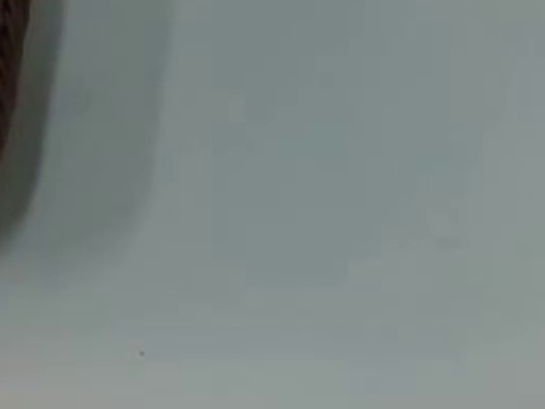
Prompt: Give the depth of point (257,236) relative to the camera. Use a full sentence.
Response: In this image, the depth of point (257,236) is roughly 50.1 cm.

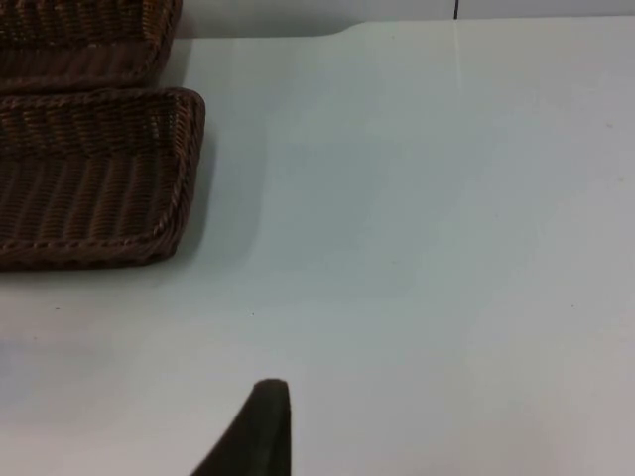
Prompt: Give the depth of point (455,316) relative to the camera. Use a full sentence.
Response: In this image, the depth of point (455,316) is roughly 45.5 cm.

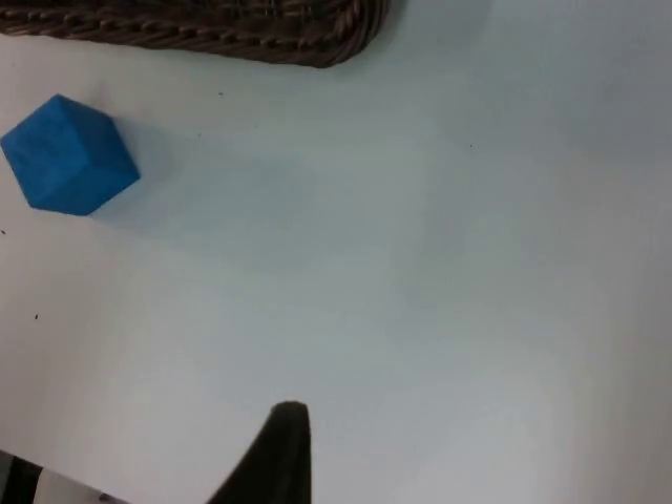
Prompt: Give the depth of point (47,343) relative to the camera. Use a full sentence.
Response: In this image, the depth of point (47,343) is roughly 43.2 cm.

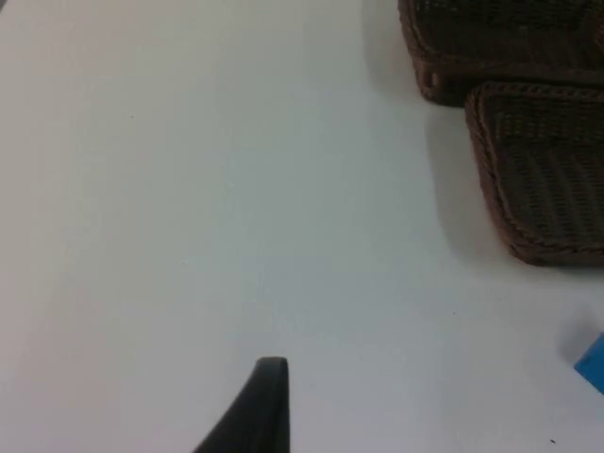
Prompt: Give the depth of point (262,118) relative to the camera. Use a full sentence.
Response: In this image, the depth of point (262,118) is roughly 57.1 cm.

